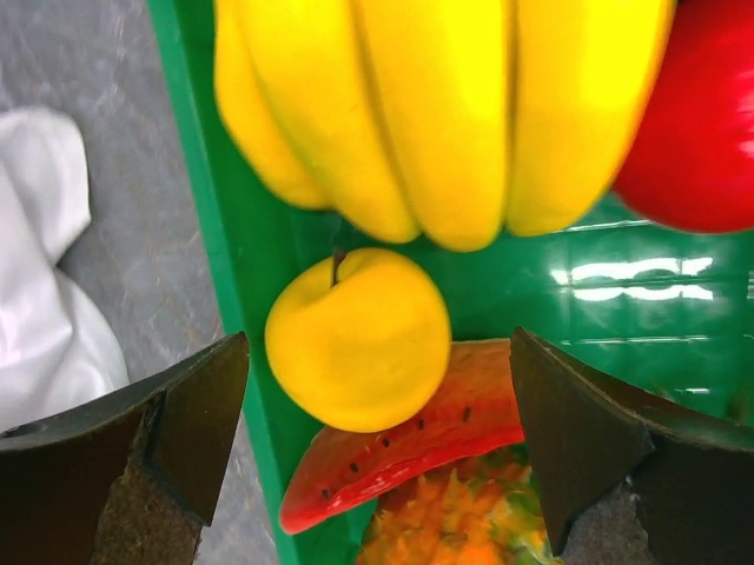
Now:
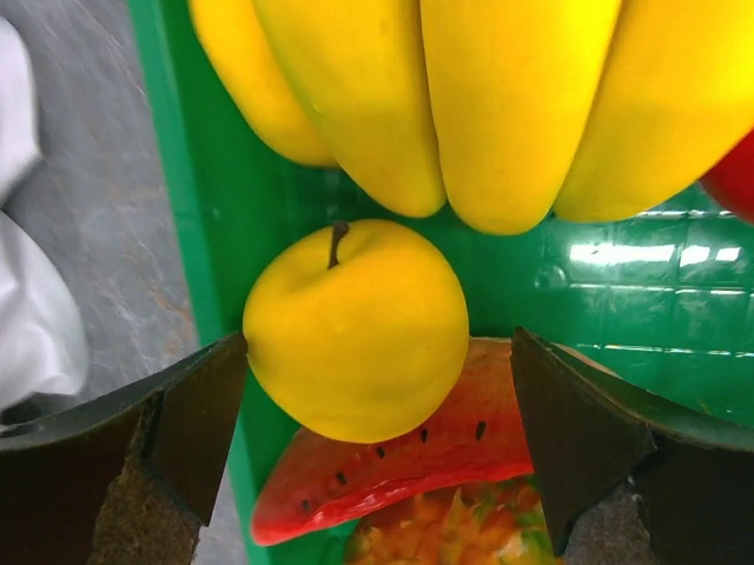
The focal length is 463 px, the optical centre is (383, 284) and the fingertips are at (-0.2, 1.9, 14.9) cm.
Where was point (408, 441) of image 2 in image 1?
[408, 431]
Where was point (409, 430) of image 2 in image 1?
[407, 418]
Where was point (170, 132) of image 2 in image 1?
[205, 191]
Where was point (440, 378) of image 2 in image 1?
[429, 372]
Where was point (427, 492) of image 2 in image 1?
[427, 472]
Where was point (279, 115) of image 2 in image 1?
[286, 172]
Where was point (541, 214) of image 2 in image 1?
[492, 229]
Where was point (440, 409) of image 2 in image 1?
[432, 400]
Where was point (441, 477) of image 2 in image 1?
[436, 455]
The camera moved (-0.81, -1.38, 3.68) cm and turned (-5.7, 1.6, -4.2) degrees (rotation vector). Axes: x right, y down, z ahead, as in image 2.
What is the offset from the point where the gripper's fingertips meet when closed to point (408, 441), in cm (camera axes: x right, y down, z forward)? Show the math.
In image 1: (408, 431)
Lens distortion: small
Without the rotation = (408, 431) rotated by (5.7, -1.6, 4.2) degrees = (386, 383)
Disparity in y = 383 - 441 = -58 px
Pixels from centre = 383 - 284 = 99 px
Depth = (focal length × move down - pixels from centre × move ahead) / disparity = (463 × (-1.38) - 99 × 3.68) / (-58) = (-638.94 - 364.32) / (-58) = -1003.26 / (-58) = 17.3 cm
Right of the camera = (x - centre x) × depth / focal length = (408 - 383) × 17.3 / 463 = 0.9 cm
Down from the camera = (y - centre y) × depth / focal length = (441 - 284) × 17.3 / 463 = 5.9 cm
From the fingertips = (right, down, depth) - fingertips = (0.9, 5.9, 17.3) - (-0.2, 1.9, 14.9) = (1.1, 4.0, 2.4) cm
Between the fingers? no
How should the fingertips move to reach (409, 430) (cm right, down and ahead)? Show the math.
In image 1: (407, 418)
Lens distortion: small
Without the rotation = (407, 418) rotated by (5.7, -1.6, 4.2) degrees = (386, 370)
Disparity in y = 370 - 430 = -60 px
Pixels from centre = 370 - 284 = 86 px
Depth = (focal length × move down - pixels from centre × move ahead) / disparity = (463 × (-1.38) - 86 × 3.68) / (-60) = (-638.94 - 316.48) / (-60) = -955.42 / (-60) = 15.9 cm
Right of the camera = (x - centre x) × depth / focal length = (409 - 383) × 15.9 / 463 = 0.9 cm
Down from the camera = (y - centre y) × depth / focal length = (430 - 284) × 15.9 / 463 = 5.0 cm
From the fingertips = (right, down, depth) - fingertips = (0.9, 5.0, 15.9) - (-0.2, 1.9, 14.9) = (1.1, 3.1, 1.0) cm
Between the fingers? no
